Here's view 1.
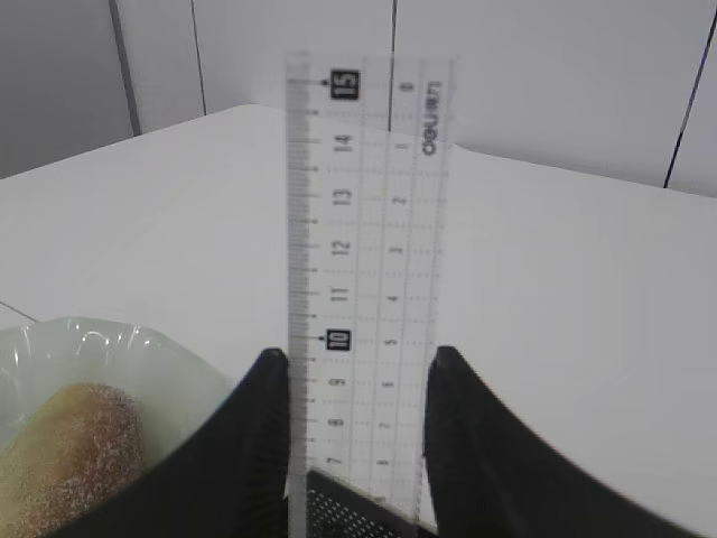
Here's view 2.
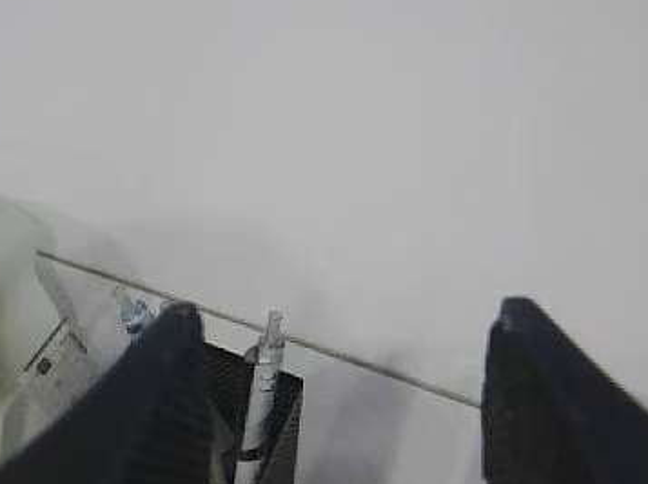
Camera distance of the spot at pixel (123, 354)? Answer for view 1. 0.34 m.
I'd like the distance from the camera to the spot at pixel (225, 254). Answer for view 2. 0.53 m.
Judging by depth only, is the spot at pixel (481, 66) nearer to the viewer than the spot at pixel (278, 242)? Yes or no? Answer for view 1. No.
